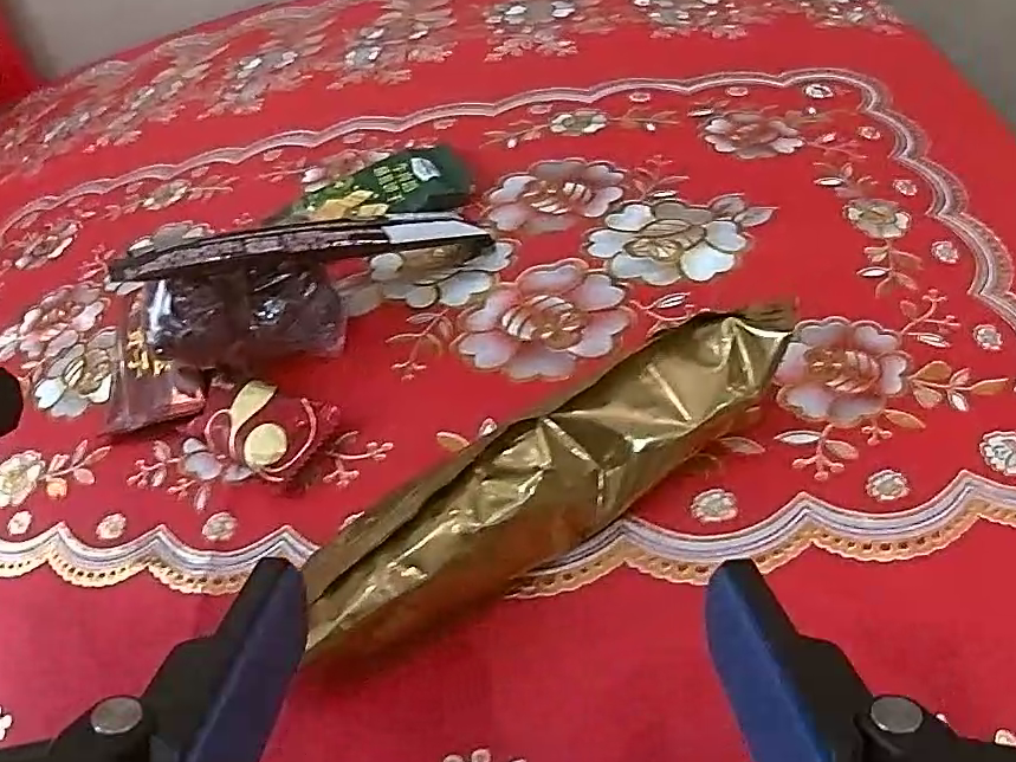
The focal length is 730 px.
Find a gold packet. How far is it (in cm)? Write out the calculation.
Position in the image: (562, 466)
Edge pixels: (511, 423), (584, 542)
Span in pixels = √((584 − 511)² + (542 − 423)²) = 140 px
Physical span ≈ 3.8 cm
Distance = focal length × physical span / span in pixels = 730 × 3.8 / 140 = 19.8 cm
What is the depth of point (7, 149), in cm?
53.9
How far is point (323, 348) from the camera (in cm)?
26.1
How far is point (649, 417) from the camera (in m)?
0.192
